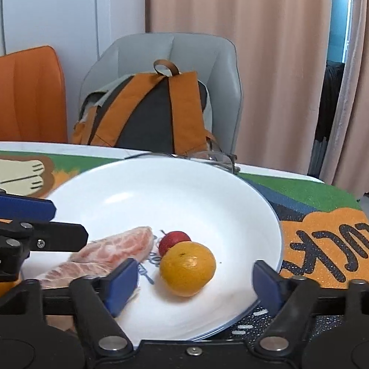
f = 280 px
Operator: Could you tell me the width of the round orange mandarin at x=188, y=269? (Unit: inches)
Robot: 1.6
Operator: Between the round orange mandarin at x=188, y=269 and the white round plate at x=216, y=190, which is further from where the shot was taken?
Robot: white round plate
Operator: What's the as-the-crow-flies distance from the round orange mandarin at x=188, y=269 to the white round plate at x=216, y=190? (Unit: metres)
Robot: 0.106
